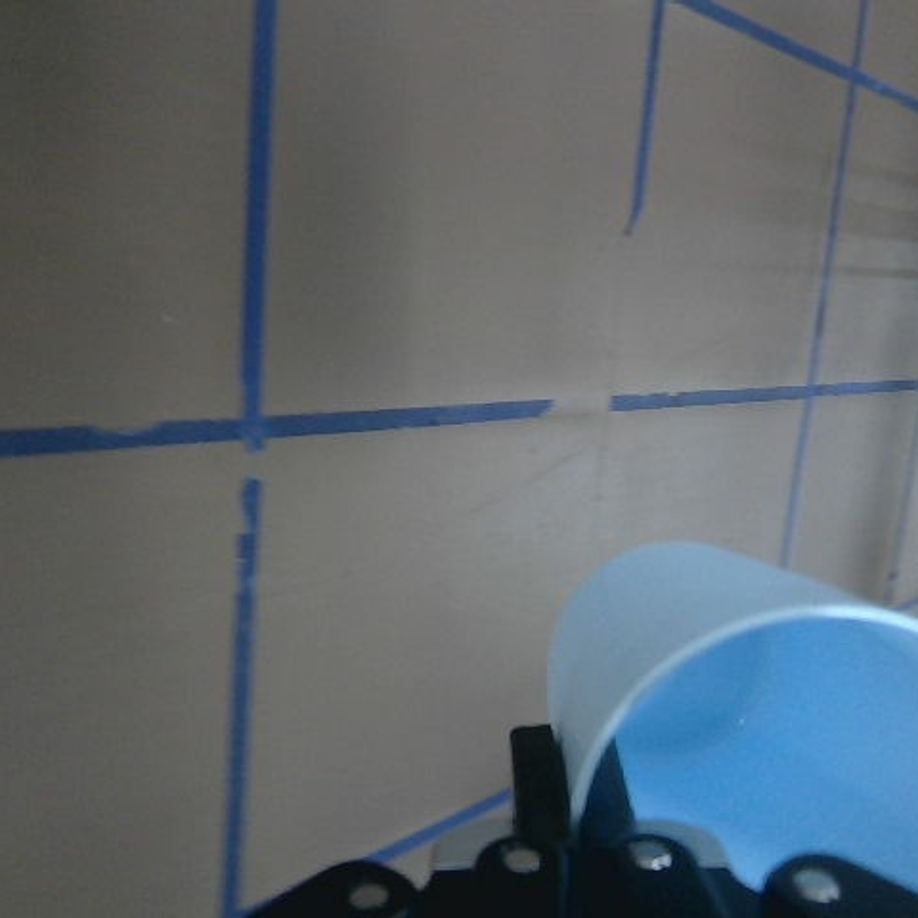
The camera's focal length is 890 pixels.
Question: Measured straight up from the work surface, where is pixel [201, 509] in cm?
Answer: 0.0

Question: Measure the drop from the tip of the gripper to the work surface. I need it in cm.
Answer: 24.5

